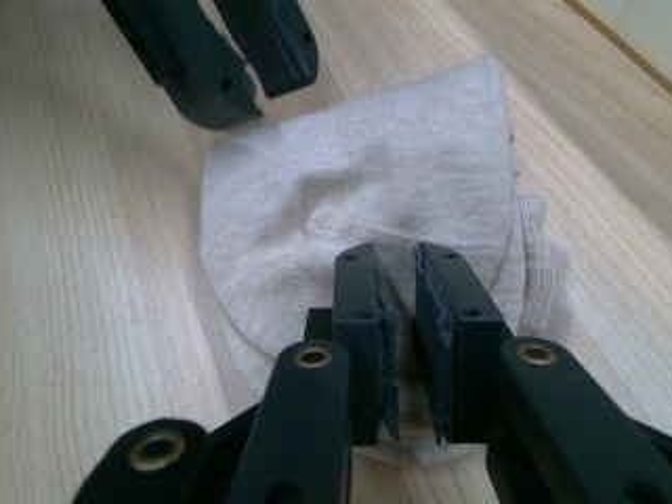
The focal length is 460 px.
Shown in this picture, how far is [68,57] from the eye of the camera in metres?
0.19

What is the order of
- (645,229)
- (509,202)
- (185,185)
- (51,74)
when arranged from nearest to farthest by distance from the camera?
(509,202)
(645,229)
(185,185)
(51,74)

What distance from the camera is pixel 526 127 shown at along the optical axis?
0.15m

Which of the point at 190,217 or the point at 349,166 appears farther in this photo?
the point at 190,217

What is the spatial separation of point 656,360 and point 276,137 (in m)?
0.11

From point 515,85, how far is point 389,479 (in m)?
0.13

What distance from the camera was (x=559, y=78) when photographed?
0.16m

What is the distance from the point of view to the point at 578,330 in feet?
0.37

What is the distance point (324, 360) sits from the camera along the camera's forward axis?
60mm

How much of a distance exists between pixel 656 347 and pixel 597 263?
2.5cm

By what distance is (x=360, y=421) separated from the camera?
0.06m

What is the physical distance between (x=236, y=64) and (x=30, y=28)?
144 millimetres

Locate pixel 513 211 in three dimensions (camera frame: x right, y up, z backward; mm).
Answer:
(38, 9, -95)

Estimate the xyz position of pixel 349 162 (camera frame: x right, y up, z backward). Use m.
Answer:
(0.003, 0.020, -0.100)

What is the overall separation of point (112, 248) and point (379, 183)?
0.09 m

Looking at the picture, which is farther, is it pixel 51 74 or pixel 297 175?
pixel 51 74

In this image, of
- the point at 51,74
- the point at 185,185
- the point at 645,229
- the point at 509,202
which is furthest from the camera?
the point at 51,74

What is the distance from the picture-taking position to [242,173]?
0.12 metres

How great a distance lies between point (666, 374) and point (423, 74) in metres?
0.12

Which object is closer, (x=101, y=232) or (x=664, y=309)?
(x=664, y=309)

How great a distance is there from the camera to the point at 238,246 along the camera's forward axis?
105mm

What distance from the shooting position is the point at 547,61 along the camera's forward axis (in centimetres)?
16.2

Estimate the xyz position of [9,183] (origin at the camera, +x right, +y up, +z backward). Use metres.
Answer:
(-0.109, 0.023, -0.156)
